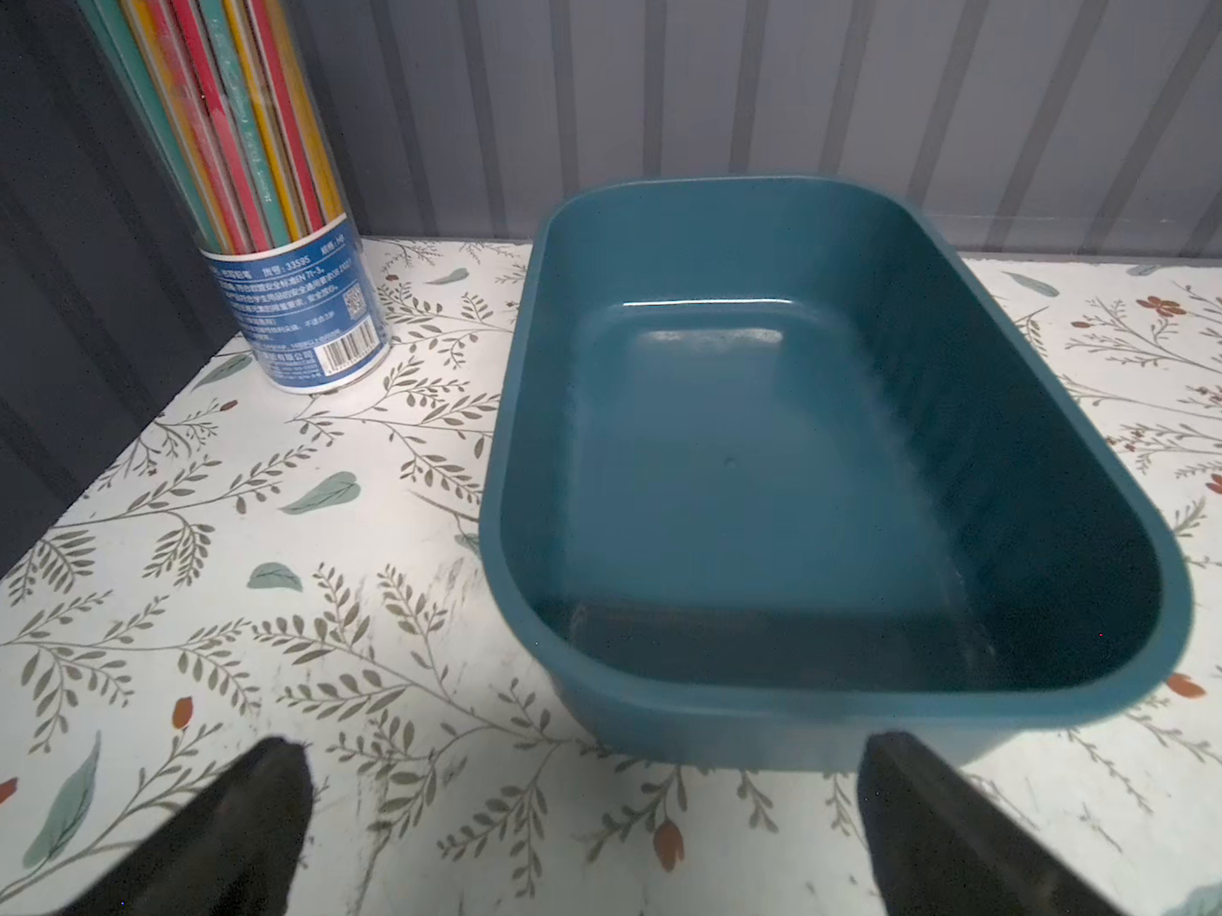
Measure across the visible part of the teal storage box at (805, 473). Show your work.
Physical span ≈ 16.5 cm
Edge pixels: (488, 473), (1127, 473)
Apparent span = 1127 - 488 = 639 px
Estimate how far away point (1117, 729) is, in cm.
16.8
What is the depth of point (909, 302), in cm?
24.8
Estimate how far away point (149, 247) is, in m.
0.341
